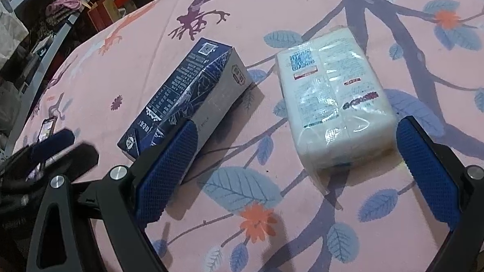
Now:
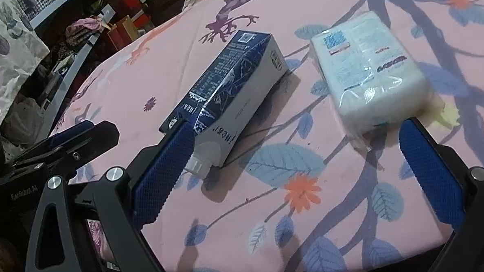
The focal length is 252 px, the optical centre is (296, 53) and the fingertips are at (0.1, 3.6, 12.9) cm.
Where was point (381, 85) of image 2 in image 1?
[345, 126]
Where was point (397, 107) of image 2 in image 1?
[361, 150]
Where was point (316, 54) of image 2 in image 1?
[280, 74]
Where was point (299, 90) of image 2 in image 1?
[262, 108]
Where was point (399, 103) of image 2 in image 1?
[363, 146]
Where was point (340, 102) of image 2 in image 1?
[299, 140]
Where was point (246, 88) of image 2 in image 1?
[204, 107]
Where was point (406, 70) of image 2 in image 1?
[375, 111]
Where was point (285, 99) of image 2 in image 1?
[247, 116]
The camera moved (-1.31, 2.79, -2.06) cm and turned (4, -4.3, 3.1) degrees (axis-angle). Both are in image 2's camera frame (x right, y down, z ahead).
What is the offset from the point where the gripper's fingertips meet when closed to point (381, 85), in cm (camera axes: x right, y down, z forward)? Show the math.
Same point in image 1: (345, 126)
Lens distortion: small
With the camera's turn undone = (345, 126) rotated by (-4, 4.3, -3.1) degrees = (371, 144)
Shift in y = 144 - 85 = 59 px
Pixels from centre = 144 - 53 = 91 px
Depth = (focal length × move down - pixels from centre × move ahead) / shift = (252 × 2.79 - 91 × (-2.06)) / 59 = (703.08 - (-187.46)) / 59 = 890.54 / 59 = 15.1 cm
Right of the camera ≈ 5.3 cm
Down from the camera ≈ 2.0 cm
From the fingertips = (right, down, depth) - fingertips = (5.3, 2.0, 15.1) - (0.1, 3.6, 12.9) = (5.2, -1.6, 2.2) cm
Would closing now pinch that exact spot? no
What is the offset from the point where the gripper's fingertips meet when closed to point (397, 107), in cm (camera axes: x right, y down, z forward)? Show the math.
Same point in image 1: (361, 150)
Lens distortion: small
With the camera's turn undone = (361, 150) rotated by (-4, 4.3, -3.1) degrees = (390, 169)
Shift in y = 169 - 107 = 62 px
Pixels from centre = 169 - 53 = 116 px
Depth = (focal length × move down - pixels from centre × move ahead) / shift = (252 × 2.79 - 116 × (-2.06)) / 62 = (703.08 - (-238.96)) / 62 = 942.04 / 62 = 15.2 cm
Right of the camera ≈ 6.6 cm
Down from the camera ≈ 3.5 cm
From the fingertips = (right, down, depth) - fingertips = (6.6, 3.5, 15.2) - (0.1, 3.6, 12.9) = (6.5, -0.1, 2.3) cm
Would closing now pinch that exact spot? no
